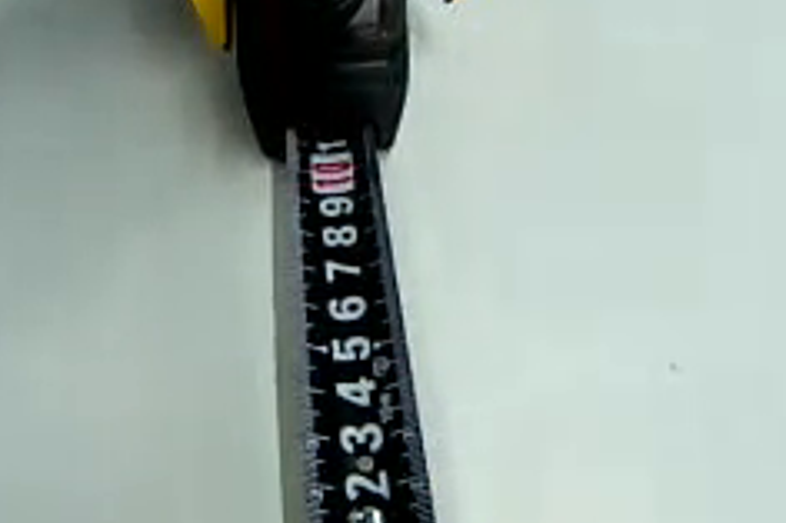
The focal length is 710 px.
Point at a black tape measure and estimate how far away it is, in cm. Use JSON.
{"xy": [368, 471], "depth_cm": 12.3}
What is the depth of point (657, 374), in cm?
15.2
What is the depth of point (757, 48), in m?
0.237
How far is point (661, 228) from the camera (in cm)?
18.0
